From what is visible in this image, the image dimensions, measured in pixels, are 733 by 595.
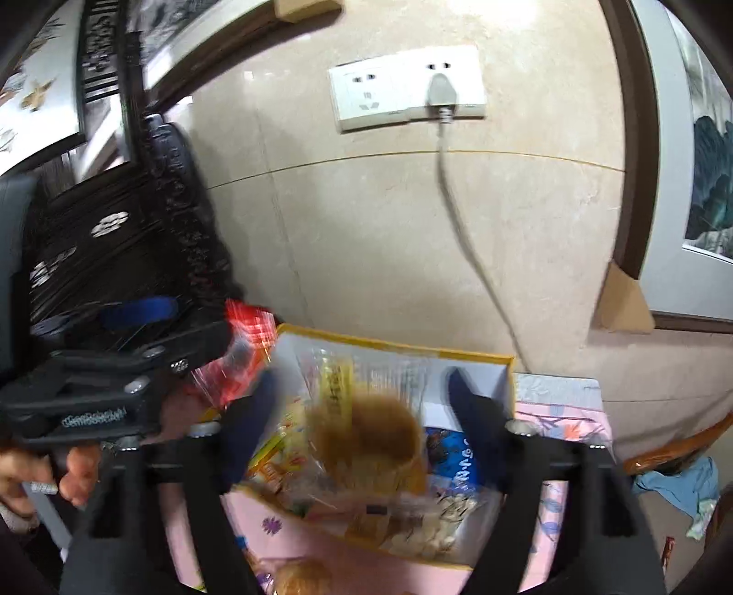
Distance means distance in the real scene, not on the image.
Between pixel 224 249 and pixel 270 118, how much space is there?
218mm

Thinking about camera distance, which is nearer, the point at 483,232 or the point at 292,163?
the point at 483,232

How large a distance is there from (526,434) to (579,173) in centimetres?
30.1

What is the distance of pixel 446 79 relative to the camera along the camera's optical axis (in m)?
0.211

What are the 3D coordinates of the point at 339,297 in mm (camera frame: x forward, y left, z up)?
(460, 40, 3)

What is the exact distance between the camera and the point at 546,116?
8.04 inches

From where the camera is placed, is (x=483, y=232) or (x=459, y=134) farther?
(x=483, y=232)

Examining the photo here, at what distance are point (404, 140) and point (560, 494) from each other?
47.1cm

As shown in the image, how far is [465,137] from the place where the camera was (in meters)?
0.257

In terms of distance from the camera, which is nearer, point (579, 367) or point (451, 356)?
point (451, 356)

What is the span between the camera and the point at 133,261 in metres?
0.356

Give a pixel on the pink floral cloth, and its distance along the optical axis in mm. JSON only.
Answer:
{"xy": [569, 416], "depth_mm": 306}

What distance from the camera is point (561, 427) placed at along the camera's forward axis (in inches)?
11.67

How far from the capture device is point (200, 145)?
382 mm

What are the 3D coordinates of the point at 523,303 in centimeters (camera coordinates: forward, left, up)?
(34.1, -21.7, -0.5)

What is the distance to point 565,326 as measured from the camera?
33.0 cm

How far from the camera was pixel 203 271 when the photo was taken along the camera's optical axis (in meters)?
0.430

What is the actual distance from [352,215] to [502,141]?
0.701 feet
